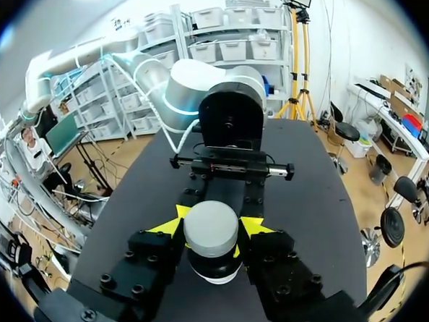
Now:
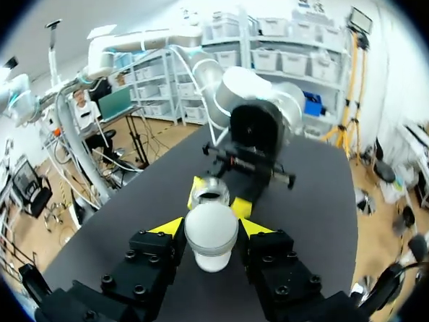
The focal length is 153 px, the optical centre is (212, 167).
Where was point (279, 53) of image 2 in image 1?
[217, 43]
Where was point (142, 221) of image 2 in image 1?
hidden
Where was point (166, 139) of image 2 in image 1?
[121, 158]
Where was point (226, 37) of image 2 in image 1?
[161, 39]
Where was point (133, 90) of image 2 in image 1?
[77, 115]
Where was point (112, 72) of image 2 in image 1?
[51, 100]
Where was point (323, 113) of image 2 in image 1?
[271, 92]
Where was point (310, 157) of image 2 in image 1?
[276, 137]
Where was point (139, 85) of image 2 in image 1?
[82, 109]
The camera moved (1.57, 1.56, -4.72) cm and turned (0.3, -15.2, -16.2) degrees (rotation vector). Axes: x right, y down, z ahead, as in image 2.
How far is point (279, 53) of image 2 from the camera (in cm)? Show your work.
Match in image 1: (217, 43)
Lens distortion: too large to triangulate
Depth by eye ≈ 114.0 cm
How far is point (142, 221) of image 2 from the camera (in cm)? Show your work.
Match in image 1: hidden, so can't triangulate
Depth by eye ≈ 34.5 cm
